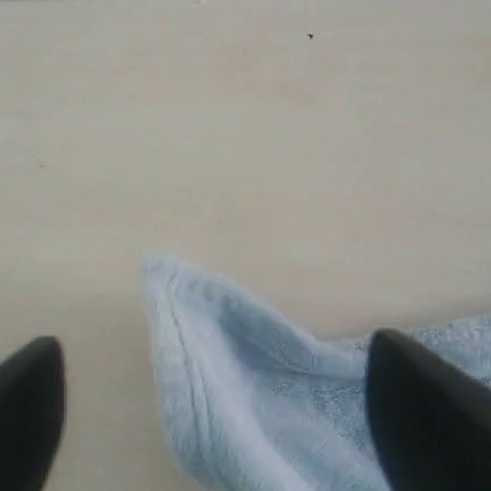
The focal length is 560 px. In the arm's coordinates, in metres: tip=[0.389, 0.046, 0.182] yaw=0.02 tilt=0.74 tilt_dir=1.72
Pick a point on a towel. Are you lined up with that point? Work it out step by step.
Towel: at (264, 398)
Where the gripper would land if it went straight down: (259, 442)
Offset right in the picture ≈ 0.003 m
Offset up in the picture ≈ 0.022 m
Picture right, in the arm's axes = (cos(yaw), sin(yaw)) = (cos(0.02), sin(0.02)) = (1.000, 0.020)
Picture up, in the arm's axes = (-sin(yaw), cos(yaw)) = (-0.020, 1.000)
Move = offset right × picture right + offset up × picture up = 0.003 × (1.000, 0.020) + 0.022 × (-0.020, 1.000) = (0.003, 0.022) m
New position = tip + move = (0.389, 0.046) + (0.003, 0.022) = (0.392, 0.068) m
Length of the move = √(0.003² + 0.022²) = 0.022 m
Lined up (within 0.02 m)? 0.022 ≥ 0.02, so no
